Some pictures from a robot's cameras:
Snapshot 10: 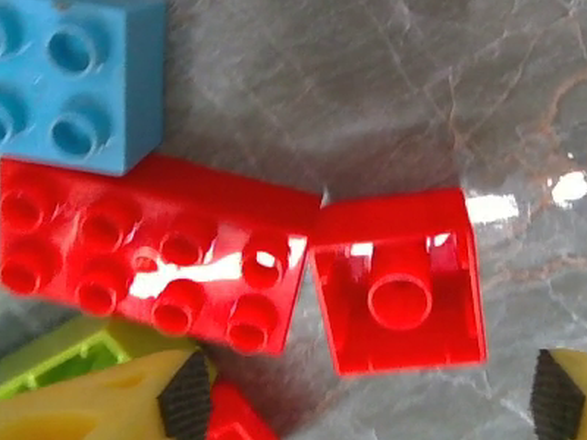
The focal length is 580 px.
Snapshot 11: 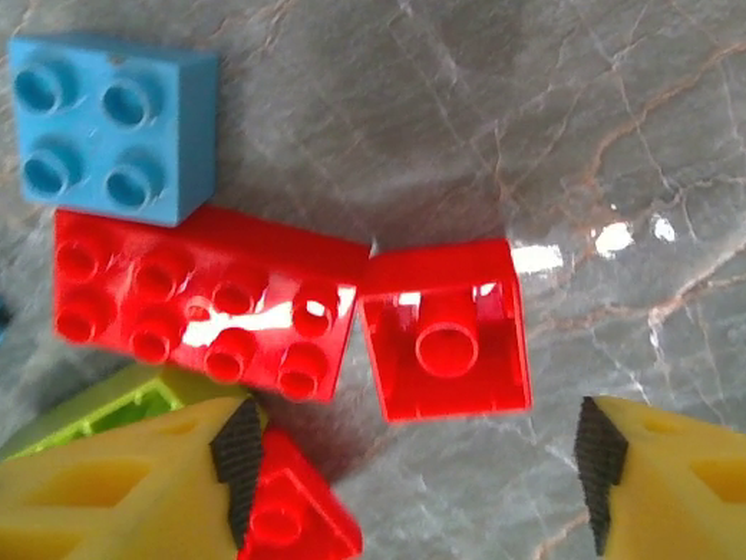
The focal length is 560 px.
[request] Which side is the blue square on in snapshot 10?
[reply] Left
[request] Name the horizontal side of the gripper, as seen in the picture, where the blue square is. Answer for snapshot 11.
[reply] Left
